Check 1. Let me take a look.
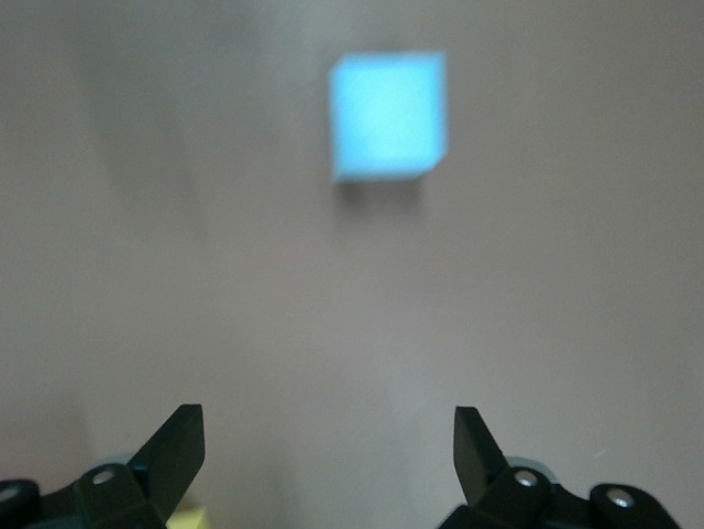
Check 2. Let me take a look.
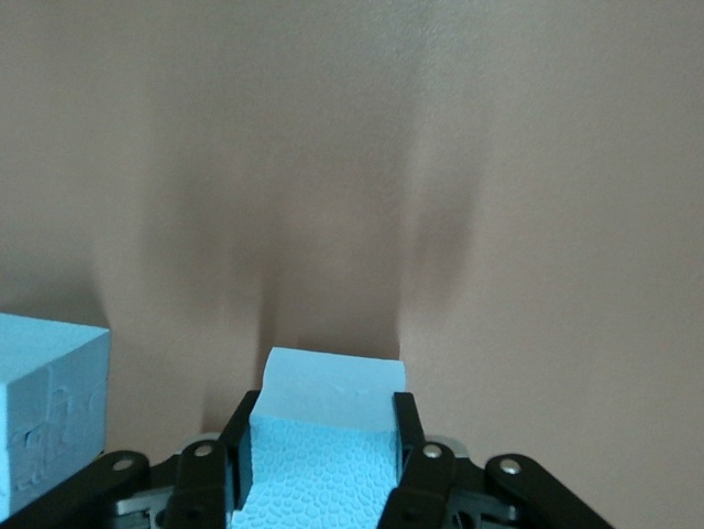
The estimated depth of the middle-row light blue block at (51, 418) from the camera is 16.2 centimetres.
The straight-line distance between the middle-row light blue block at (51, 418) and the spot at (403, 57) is 20.0 centimetres.
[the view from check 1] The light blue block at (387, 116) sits 24.4 centimetres from the camera.
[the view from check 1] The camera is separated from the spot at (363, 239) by 30.8 centimetres.
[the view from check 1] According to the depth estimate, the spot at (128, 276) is 30.2 centimetres from the camera.
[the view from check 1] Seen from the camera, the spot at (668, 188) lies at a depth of 32.1 centimetres.
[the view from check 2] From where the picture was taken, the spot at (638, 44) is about 17.5 centimetres away.
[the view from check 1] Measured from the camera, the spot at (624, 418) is 33.8 centimetres away.
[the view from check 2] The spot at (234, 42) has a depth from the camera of 17.5 centimetres.
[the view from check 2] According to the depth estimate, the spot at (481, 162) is 18.3 centimetres from the camera.
